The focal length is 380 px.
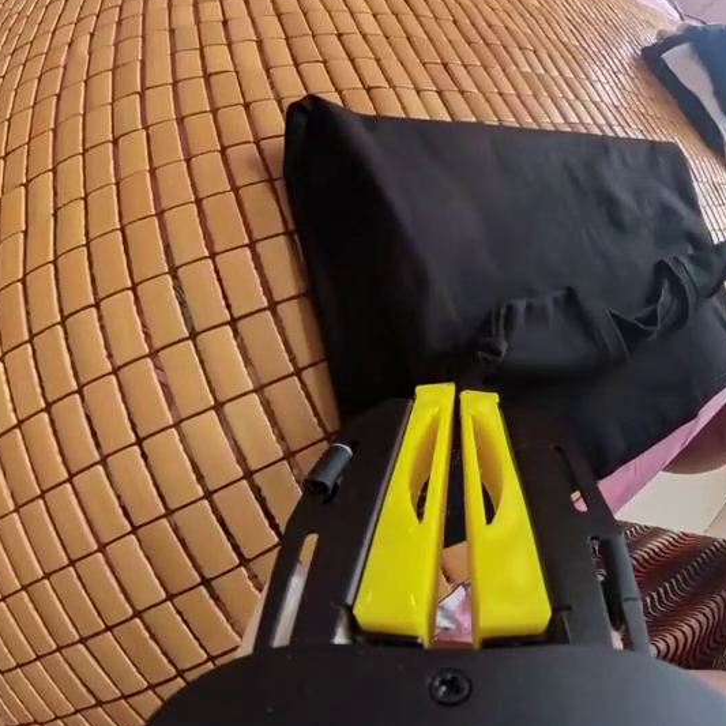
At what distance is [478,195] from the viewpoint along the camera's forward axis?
27.2cm

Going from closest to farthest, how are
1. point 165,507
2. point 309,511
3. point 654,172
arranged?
point 309,511 < point 165,507 < point 654,172

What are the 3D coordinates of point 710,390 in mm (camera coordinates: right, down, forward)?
(372, 25, 300)

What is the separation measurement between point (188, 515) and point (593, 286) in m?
0.335

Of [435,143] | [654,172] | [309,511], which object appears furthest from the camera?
[654,172]

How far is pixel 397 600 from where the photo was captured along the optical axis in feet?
0.202

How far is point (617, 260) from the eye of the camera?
293 millimetres

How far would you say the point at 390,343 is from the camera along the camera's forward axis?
22.5 centimetres

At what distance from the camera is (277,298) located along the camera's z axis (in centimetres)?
22.9

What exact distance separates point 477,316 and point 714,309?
343mm

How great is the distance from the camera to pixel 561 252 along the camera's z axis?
0.280 metres

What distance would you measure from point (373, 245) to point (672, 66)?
0.696 m

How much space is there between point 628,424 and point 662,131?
0.475 meters

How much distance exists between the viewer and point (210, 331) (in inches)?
8.53

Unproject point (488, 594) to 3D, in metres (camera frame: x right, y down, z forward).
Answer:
(0.021, 0.042, 0.059)

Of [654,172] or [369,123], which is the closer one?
[369,123]

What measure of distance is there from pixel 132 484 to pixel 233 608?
86 mm

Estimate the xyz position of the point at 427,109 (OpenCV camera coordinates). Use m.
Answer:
(0.043, -0.220, 0.291)

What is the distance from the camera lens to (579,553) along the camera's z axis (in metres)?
0.061

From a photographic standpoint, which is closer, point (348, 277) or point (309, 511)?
point (309, 511)

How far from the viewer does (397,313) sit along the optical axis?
22.4 centimetres

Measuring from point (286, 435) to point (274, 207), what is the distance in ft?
0.462
